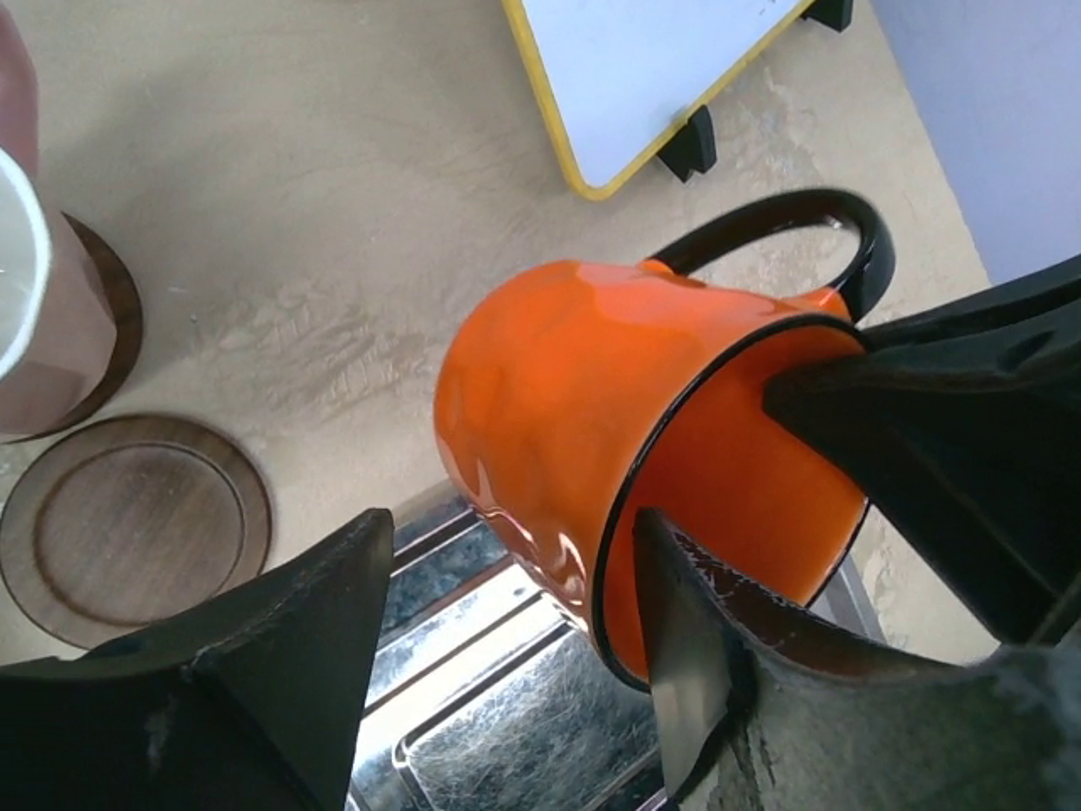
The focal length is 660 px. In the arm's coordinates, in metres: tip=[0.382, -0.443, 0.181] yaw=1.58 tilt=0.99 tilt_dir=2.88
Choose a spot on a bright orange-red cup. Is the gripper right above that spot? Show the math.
Bright orange-red cup: pixel (598, 392)
Spot straight below the gripper: (512, 521)
Gap right in the image ~ 0.007 m
Gap up in the image ~ 0.026 m
Image right, in the arm's axes = (cos(yaw), sin(yaw)) = (cos(1.58), sin(1.58)) = (-0.009, 1.000)
Image up, in the arm's axes = (-sin(yaw), cos(yaw)) = (-1.000, -0.009)
Move = gap right * image right + gap up * image up = 0.007 * (-0.009, 1.000) + 0.026 * (-1.000, -0.009) = (-0.026, 0.007) m
Goal = tip + move = (0.382, -0.443) + (-0.026, 0.007) = (0.356, -0.436) m
Length of the move = sqrt((-0.026)**2 + 0.007**2) = 0.027 m
Lined up (within 0.02 m)? 0.027 >= 0.02, so no
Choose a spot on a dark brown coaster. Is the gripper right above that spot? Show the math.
Dark brown coaster: pixel (137, 519)
Spot straight below the gripper: (512, 521)
Gap right in the image ~ -0.097 m
Gap up in the image ~ -0.005 m
Image right, in the arm's axes = (cos(yaw), sin(yaw)) = (cos(1.58), sin(1.58)) = (-0.009, 1.000)
Image up, in the arm's axes = (-sin(yaw), cos(yaw)) = (-1.000, -0.009)
Move = gap right * image right + gap up * image up = -0.097 * (-0.009, 1.000) + (-0.005) * (-1.000, -0.009) = (0.006, -0.097) m
Goal = tip + move = (0.382, -0.443) + (0.006, -0.097) = (0.388, -0.540) m
Length of the move = sqrt(0.006**2 + (-0.097)**2) = 0.097 m
Lined up (within 0.02 m)? 0.097 >= 0.02, so no
